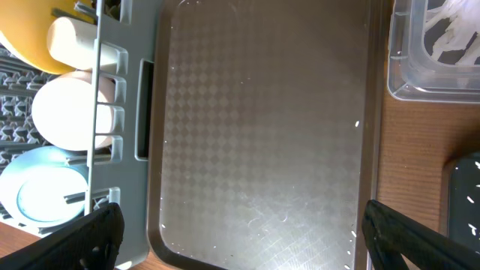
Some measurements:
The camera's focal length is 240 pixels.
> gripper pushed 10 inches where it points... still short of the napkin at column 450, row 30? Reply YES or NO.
NO.
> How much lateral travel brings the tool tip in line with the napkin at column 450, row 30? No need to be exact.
About 8 inches to the right.
